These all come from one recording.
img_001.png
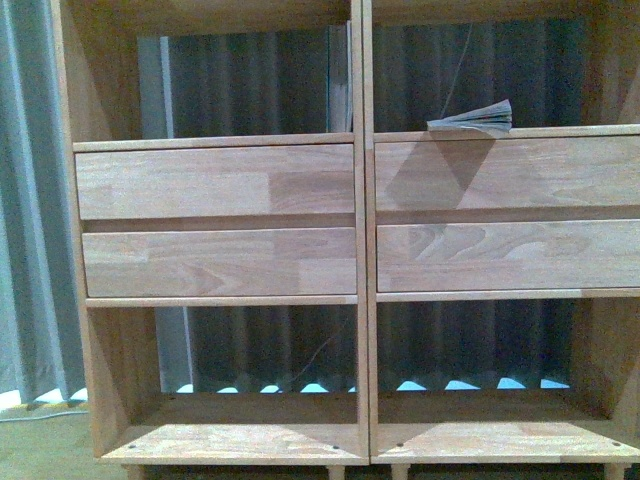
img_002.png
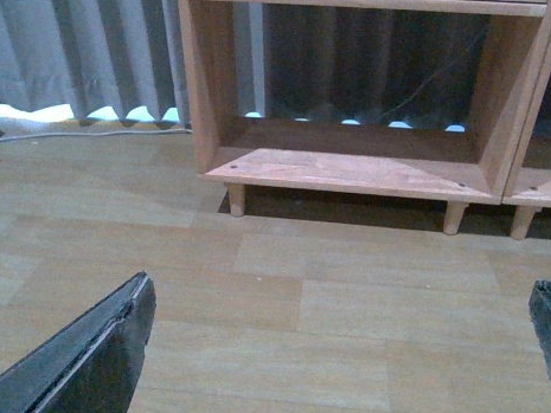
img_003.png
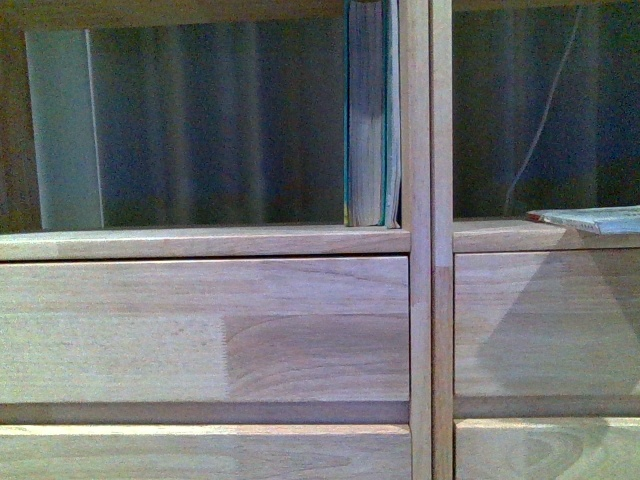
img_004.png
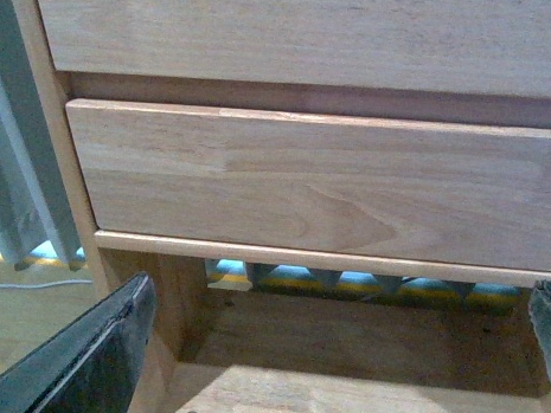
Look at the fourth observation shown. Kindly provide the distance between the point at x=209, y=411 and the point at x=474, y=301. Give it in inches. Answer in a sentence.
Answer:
The real-world distance between the point at x=209, y=411 and the point at x=474, y=301 is approximately 20.1 inches.
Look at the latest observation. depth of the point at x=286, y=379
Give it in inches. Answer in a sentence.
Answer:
The point at x=286, y=379 lies at roughly 29.2 inches from the camera.
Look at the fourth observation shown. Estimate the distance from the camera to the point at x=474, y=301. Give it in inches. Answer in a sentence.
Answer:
The distance from the camera to the point at x=474, y=301 is 34.1 inches.
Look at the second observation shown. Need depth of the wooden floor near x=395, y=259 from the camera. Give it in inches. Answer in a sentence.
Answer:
The wooden floor near x=395, y=259 lies at roughly 35.3 inches from the camera.
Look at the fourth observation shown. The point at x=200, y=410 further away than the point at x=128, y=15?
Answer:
Yes.
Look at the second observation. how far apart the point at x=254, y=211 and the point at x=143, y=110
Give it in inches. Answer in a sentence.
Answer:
The 3D distance between the point at x=254, y=211 and the point at x=143, y=110 comes to 19.5 inches.
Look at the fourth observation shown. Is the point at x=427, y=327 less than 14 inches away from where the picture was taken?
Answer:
No.
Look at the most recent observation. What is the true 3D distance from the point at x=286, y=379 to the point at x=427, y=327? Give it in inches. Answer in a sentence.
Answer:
The 3D distance between the point at x=286, y=379 and the point at x=427, y=327 comes to 10.4 inches.
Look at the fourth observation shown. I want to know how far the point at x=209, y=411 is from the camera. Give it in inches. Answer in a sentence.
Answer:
The estimated depth of the point at x=209, y=411 from the camera is 27.7 inches.
